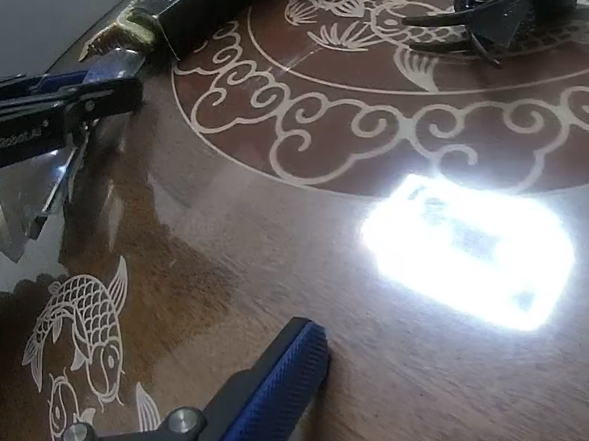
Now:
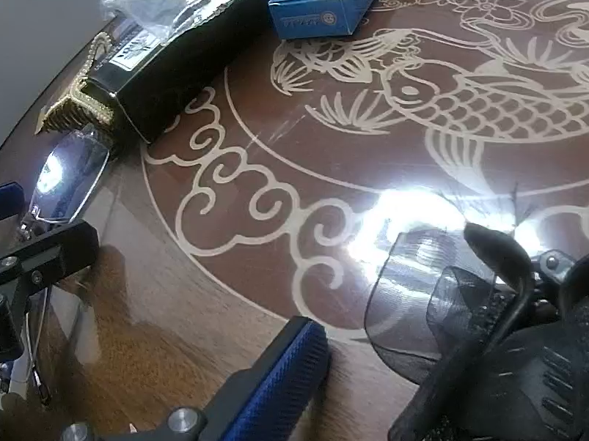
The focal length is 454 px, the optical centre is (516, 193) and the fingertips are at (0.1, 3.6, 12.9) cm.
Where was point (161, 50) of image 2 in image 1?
out of view
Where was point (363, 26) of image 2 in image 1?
out of view
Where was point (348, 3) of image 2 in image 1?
out of view
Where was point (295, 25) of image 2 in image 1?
out of view
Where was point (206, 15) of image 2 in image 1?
out of view
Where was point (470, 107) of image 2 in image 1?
[435, 34]
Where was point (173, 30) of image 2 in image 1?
out of view
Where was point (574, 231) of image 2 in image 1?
[496, 119]
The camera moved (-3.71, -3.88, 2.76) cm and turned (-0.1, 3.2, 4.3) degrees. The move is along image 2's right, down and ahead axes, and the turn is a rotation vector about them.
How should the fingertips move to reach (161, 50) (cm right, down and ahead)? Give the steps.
Same point in image 1: out of view, so can't triangulate
Estimated depth ≈ 15.1 cm
Right of the camera ≈ -16.2 cm
Down from the camera ≈ -6.5 cm
Offset = (right, down, depth) - fingertips = (-16.2, -6.5, 15.1) - (0.1, 3.6, 12.9) = (-16.3, -10.1, 2.2) cm
If I closed now, would that point be between the fingertips? no
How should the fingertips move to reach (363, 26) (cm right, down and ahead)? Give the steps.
Same point in image 1: out of view, so can't triangulate
Estimated depth ≈ 20.7 cm
Right of the camera ≈ -7.7 cm
Down from the camera ≈ -8.4 cm
Offset = (right, down, depth) - fingertips = (-7.7, -8.4, 20.7) - (0.1, 3.6, 12.9) = (-7.8, -12.0, 7.8) cm
If I closed now, would that point be between the fingertips? no
